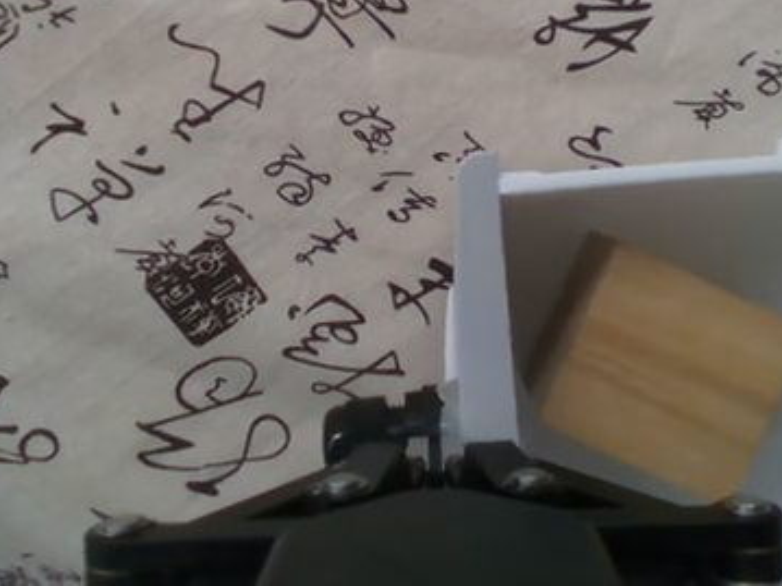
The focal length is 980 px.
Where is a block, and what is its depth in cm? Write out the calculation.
Location: (661, 367)
Edges: (618, 457), (702, 279)
Apparent size = √((702 − 618)² + (457 − 279)²) = 197 px
True size ≈ 5.7 cm
Distance from the camera = focal length × true size / apparent size = 980 × 5.7 / 197 = 28.4 cm
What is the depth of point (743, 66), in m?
0.348
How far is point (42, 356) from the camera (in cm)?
33.6
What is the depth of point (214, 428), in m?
0.341
